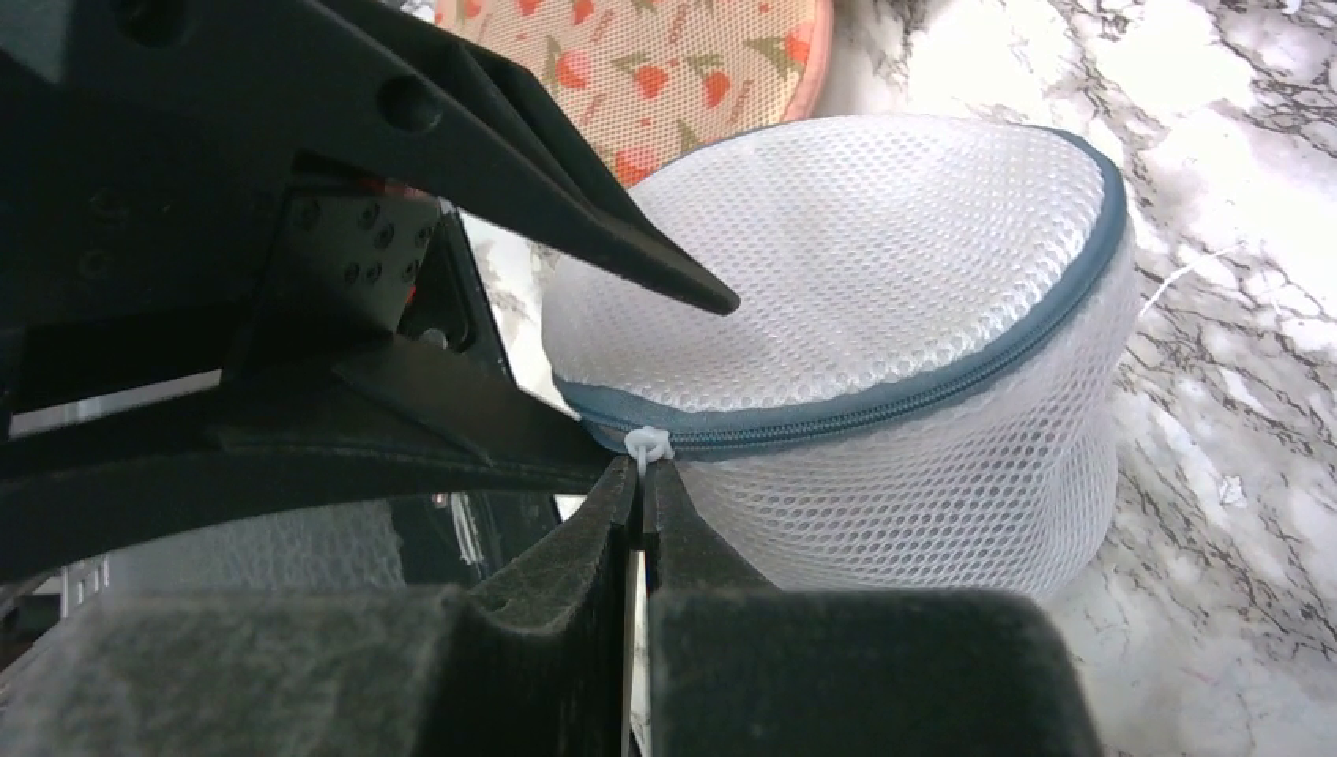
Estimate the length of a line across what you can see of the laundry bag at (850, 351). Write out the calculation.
Actual span ≈ 13.7 cm
Endpoints: (545, 340), (1117, 362)
Span in pixels = √((1117 - 545)² + (362 - 340)²) = 572 px
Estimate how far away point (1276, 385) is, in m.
0.241
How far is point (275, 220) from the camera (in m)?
0.125
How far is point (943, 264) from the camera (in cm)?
15.7
